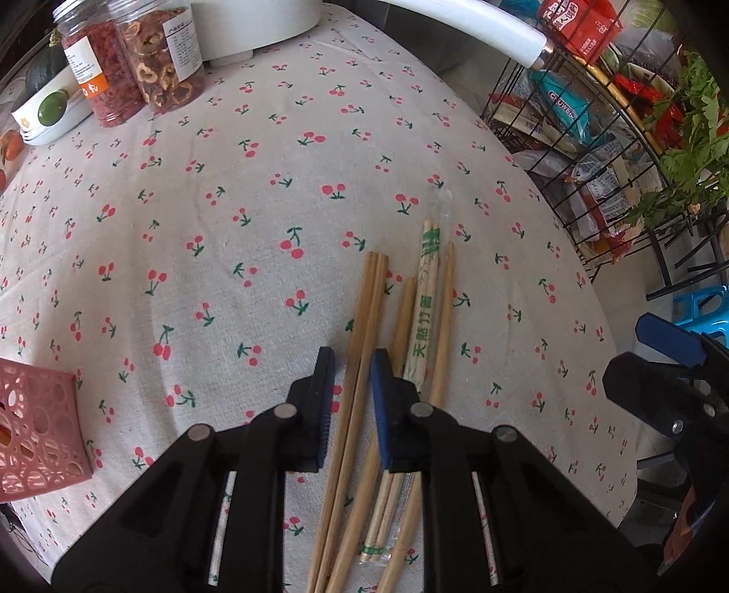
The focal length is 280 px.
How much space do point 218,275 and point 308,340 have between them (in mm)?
57

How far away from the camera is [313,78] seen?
0.611ft

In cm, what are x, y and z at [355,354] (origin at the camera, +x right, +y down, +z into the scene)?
(0.1, 3.1, 12.7)

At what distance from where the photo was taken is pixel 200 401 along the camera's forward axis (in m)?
0.111

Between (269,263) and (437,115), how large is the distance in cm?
17.8

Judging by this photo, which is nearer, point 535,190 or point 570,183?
point 535,190

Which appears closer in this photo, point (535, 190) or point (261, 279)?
point (261, 279)

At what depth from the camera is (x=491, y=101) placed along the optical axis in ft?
0.974

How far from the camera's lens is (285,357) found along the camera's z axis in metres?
0.124

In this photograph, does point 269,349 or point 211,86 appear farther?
point 211,86

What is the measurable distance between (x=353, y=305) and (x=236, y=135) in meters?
0.139

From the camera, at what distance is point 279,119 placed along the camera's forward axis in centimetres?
16.7

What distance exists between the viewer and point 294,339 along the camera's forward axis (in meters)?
0.127

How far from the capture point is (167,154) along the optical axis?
0.483ft

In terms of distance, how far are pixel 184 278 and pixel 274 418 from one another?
0.095m

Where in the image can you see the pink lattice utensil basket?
(37, 434)

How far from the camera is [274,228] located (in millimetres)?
143

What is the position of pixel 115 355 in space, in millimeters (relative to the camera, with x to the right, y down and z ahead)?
(-128, 37, 109)

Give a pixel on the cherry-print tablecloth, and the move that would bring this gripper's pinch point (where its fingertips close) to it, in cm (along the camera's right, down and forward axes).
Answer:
(205, 237), offset (-7.9, -6.1, 0.5)
